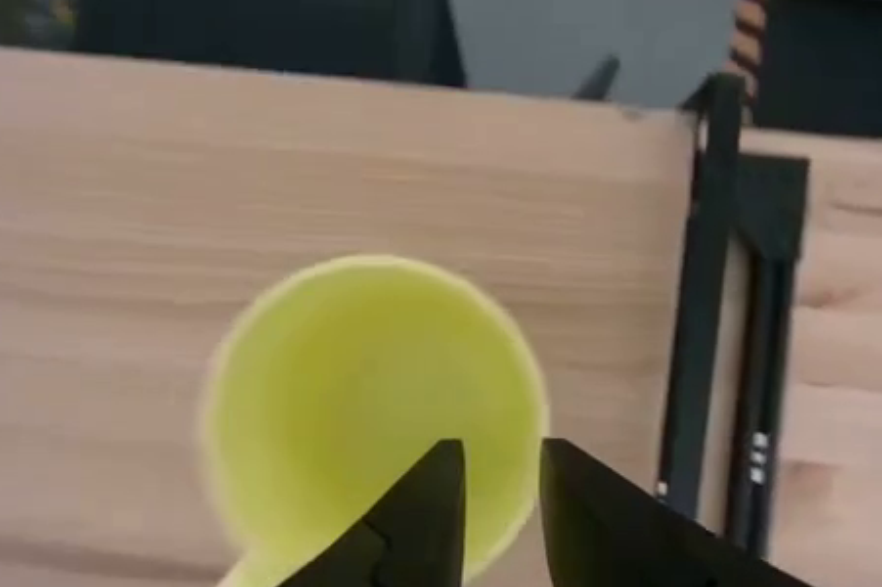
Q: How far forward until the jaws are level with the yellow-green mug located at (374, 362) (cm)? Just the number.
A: 6.9
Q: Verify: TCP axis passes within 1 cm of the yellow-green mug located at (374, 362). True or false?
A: false
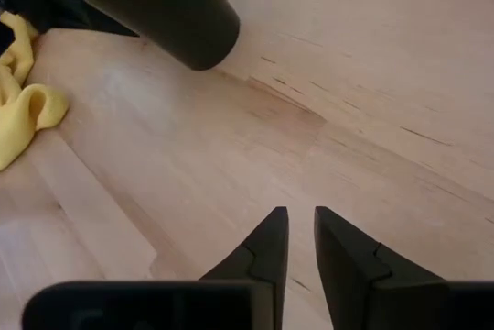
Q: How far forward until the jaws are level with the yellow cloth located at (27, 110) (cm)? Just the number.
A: 21.9
